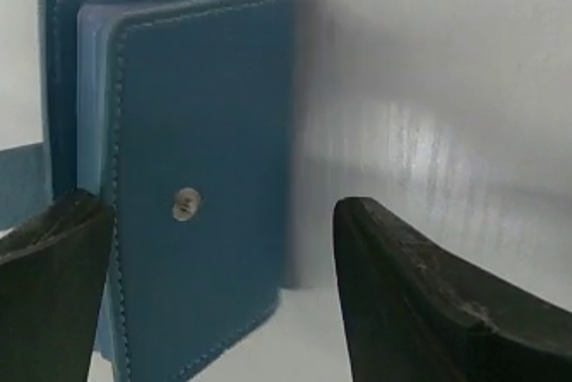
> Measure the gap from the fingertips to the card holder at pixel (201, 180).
Looks like 0.027 m.
